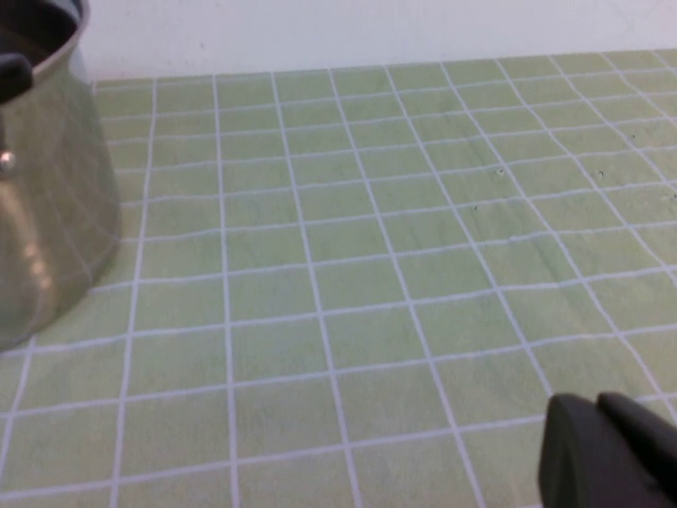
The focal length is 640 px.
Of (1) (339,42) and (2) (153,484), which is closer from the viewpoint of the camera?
(2) (153,484)

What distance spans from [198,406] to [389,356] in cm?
9.5

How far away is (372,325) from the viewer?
0.332 metres

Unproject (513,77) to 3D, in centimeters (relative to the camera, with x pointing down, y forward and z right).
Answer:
(-15.9, 54.2, 14.8)

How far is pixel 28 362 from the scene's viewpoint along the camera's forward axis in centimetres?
31.0

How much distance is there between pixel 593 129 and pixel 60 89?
36.8 centimetres

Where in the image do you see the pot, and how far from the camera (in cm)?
(48, 202), 29.7 cm

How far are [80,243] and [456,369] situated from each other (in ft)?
0.649

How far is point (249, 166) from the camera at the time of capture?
439 millimetres

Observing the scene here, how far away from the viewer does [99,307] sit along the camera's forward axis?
338 mm

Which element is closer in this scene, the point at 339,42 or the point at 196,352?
the point at 196,352

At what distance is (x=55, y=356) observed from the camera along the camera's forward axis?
1.029 ft

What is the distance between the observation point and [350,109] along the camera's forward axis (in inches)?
19.65

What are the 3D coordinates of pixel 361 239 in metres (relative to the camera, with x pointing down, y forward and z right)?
(-0.017, 0.384, 0.015)

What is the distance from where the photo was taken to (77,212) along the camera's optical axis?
32.1 centimetres

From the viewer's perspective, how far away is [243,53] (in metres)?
0.529

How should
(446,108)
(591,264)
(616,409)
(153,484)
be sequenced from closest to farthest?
(616,409) → (153,484) → (591,264) → (446,108)

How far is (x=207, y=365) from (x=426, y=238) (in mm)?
153
